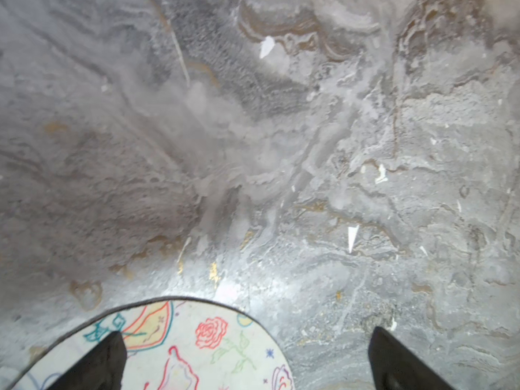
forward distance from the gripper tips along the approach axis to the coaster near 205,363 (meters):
0.03
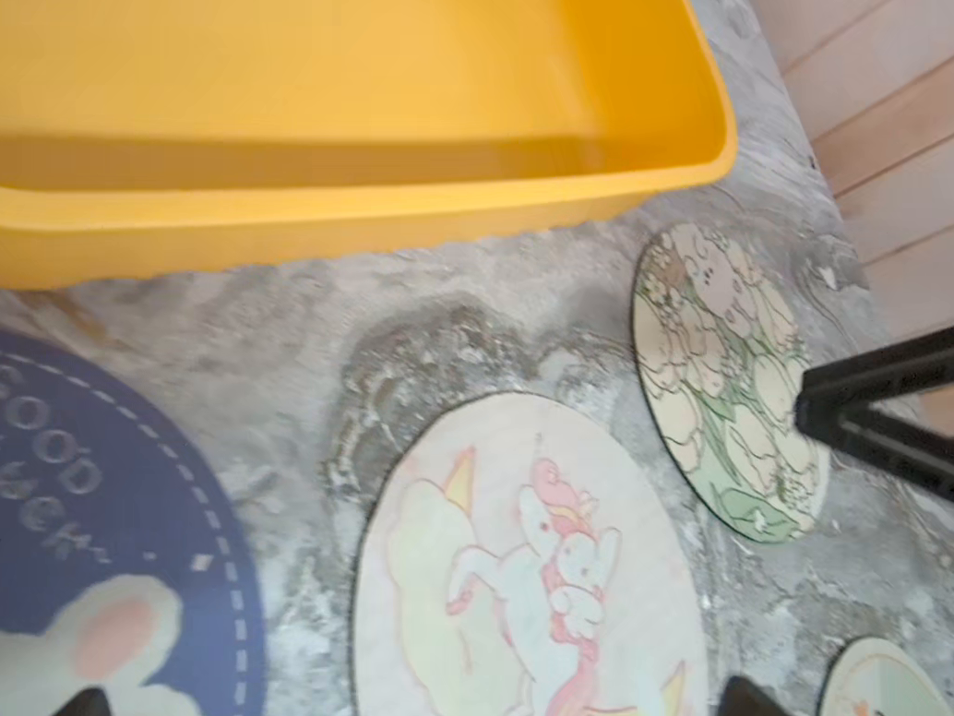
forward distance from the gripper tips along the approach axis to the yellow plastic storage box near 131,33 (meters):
0.18
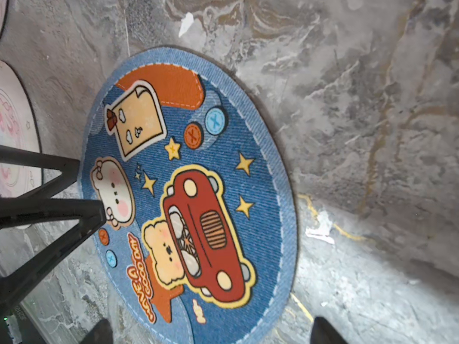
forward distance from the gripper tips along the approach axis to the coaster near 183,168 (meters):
0.09
